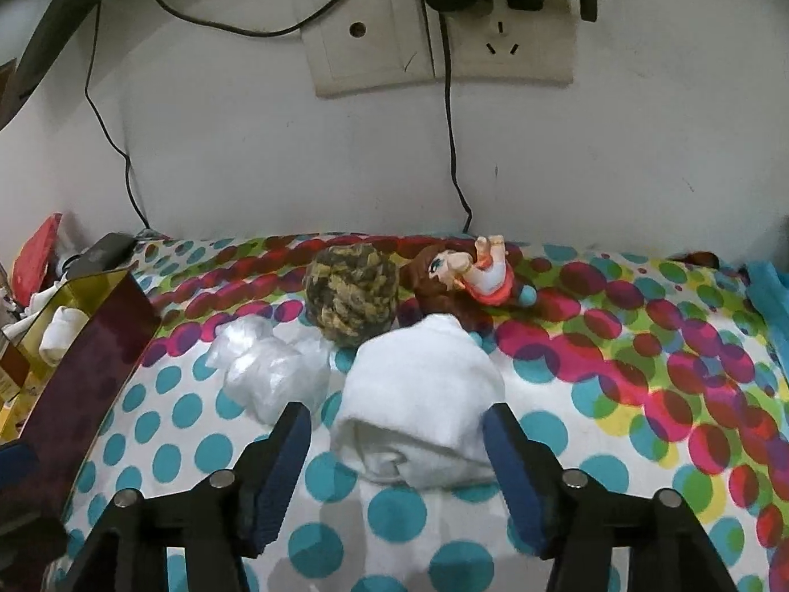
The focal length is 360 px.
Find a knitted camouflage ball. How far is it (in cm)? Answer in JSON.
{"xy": [351, 294], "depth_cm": 15.6}
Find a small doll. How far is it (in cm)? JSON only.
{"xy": [471, 277], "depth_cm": 15.5}
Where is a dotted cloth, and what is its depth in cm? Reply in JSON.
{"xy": [454, 571], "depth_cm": 10.3}
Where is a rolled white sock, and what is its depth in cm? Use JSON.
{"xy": [425, 406], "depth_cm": 11.2}
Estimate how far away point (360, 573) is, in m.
0.11
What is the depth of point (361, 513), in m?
0.12
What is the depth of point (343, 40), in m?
0.15
